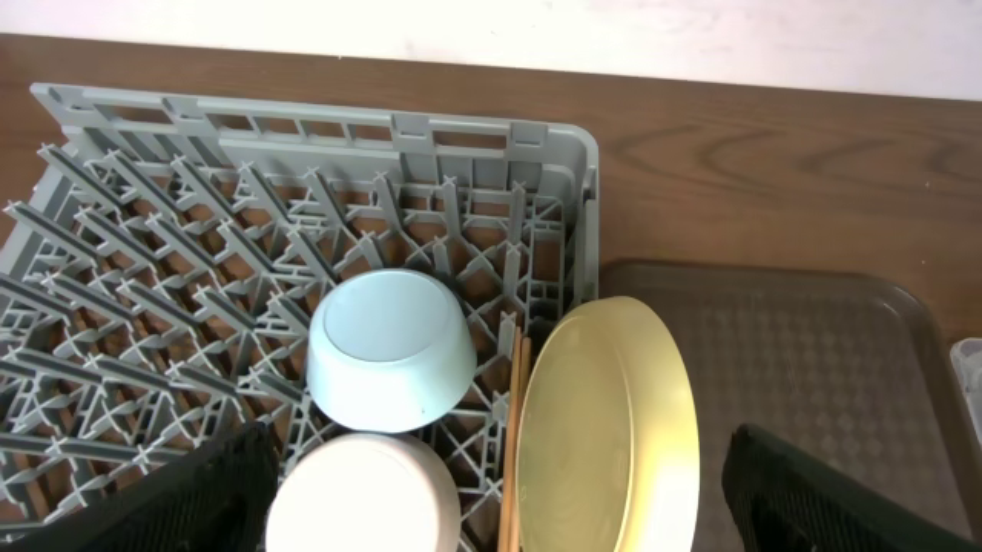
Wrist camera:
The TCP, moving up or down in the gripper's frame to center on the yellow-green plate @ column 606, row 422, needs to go 98 mm down.
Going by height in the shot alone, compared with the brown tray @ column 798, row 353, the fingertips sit lower.
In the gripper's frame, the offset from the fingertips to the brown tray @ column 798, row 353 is 258 mm to the right, 171 mm down and 279 mm forward.
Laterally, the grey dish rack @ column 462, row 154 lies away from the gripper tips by 28 mm to the left.
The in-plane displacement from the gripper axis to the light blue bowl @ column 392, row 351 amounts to 62 mm to the left and 101 mm down.
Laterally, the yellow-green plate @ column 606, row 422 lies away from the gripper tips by 55 mm to the right.
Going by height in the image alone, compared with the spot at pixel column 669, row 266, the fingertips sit lower.
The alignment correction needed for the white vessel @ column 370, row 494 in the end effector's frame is 71 mm to the left and 167 mm down.
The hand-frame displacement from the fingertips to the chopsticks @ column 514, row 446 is 15 mm to the right, 202 mm down and 204 mm forward.
